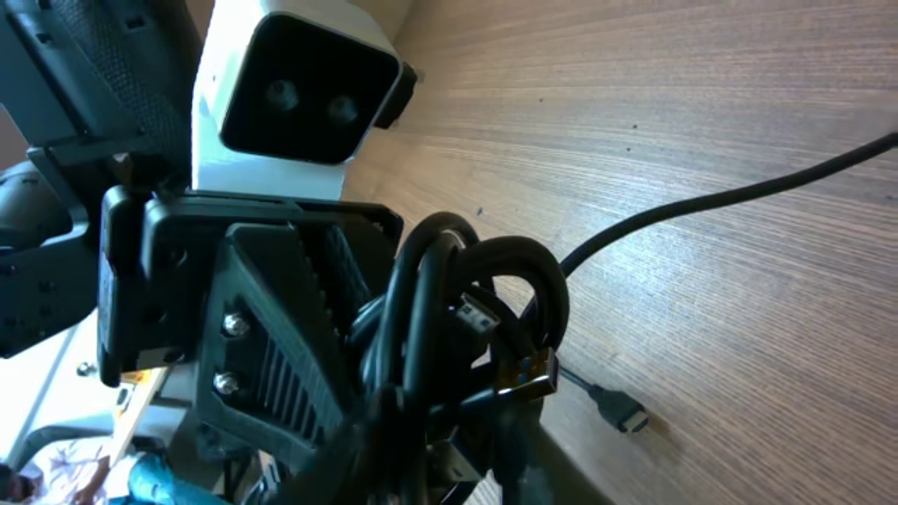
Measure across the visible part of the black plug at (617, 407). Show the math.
Actual size ≈ 4.2 cm
Edge pixels: (590, 387), (643, 427)
Size in the image = √((643 - 590)² + (427 - 387)²) = 66 px
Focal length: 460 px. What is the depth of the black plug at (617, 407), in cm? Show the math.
Depth = focal length × actual size / size in the image = 460 × 4.2 / 66 = 29.3 cm
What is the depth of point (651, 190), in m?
0.340
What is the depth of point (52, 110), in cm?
17.1
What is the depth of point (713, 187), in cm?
30.5
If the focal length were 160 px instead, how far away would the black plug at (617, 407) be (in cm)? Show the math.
Depth = focal length × actual size / size in the image = 160 × 4.2 / 66 = 10.2 cm
